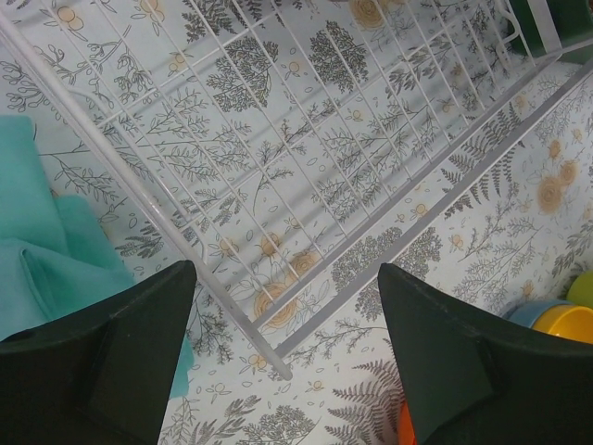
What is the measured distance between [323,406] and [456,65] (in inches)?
14.65

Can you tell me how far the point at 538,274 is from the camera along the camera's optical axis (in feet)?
1.46

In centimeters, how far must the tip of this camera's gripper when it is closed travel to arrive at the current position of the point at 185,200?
17.0

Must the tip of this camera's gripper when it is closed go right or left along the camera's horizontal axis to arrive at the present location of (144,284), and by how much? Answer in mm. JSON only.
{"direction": "left", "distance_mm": 44}

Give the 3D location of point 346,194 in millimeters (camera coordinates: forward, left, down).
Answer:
(343, -54, -30)

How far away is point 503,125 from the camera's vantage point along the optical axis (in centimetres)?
40.5

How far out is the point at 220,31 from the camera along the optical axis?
11.48 inches

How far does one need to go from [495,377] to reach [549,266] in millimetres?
482

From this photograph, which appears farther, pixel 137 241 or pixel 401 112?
pixel 401 112

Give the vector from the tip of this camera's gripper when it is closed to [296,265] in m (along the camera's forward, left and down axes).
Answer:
(0.181, -0.008, 0.018)

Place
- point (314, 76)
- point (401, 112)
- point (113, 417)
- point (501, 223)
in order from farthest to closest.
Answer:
point (501, 223), point (401, 112), point (314, 76), point (113, 417)

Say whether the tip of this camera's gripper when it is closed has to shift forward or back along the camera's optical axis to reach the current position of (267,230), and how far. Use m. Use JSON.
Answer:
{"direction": "forward", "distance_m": 0.170}

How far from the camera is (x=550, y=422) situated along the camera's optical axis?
5.7cm

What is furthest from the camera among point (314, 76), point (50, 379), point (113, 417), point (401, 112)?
point (401, 112)

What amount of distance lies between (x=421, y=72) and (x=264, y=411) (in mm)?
360

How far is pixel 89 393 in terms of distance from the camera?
0.238ft

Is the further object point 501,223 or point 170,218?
point 501,223

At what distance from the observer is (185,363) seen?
269 mm

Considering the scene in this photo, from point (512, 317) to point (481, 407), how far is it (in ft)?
1.35

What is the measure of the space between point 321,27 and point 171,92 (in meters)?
0.15

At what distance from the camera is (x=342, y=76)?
13.07 inches

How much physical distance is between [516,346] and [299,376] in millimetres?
302

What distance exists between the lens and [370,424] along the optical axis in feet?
1.23

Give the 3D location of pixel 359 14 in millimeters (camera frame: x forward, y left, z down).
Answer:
(333, -65, -195)

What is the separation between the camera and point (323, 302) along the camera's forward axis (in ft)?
1.13

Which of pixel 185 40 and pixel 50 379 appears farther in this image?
pixel 185 40

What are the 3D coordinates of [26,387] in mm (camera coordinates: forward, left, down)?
(56, 41, 25)
